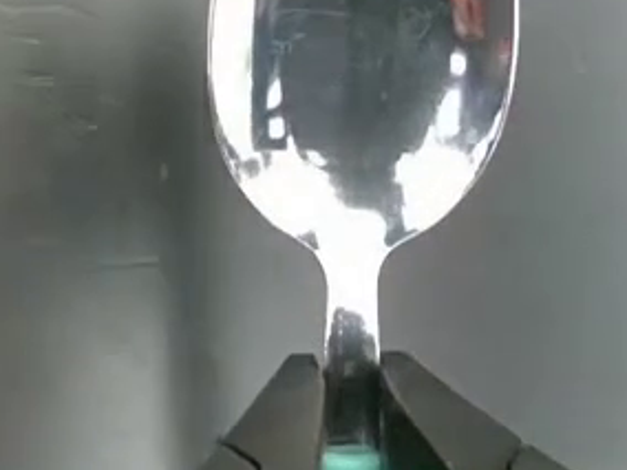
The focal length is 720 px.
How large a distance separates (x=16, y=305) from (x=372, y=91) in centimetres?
11.0

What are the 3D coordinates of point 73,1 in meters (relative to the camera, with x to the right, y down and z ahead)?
(-0.051, -0.049, 0.149)

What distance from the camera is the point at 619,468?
0.231 meters

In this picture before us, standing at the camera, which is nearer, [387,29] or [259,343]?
[387,29]

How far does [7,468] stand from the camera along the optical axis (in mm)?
165

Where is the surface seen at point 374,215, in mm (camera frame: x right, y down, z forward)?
(7, -2, 88)

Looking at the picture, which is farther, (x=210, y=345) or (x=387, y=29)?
(x=210, y=345)

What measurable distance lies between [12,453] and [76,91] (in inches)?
3.41

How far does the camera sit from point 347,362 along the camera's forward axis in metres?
0.096

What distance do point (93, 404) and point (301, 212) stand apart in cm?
10.6

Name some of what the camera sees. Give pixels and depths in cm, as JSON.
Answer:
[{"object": "teal handle", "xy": [345, 402], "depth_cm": 9.6}, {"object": "teal-handled metal spoon", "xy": [363, 49], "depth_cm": 8.5}]

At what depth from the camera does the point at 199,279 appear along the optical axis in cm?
17.1

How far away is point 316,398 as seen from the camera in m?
0.087

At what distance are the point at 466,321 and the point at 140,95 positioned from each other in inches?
4.15

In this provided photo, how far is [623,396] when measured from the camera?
0.735 feet

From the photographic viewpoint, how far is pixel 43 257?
158mm

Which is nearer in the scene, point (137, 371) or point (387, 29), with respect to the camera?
point (387, 29)

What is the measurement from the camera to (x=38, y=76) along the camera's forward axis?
150 mm
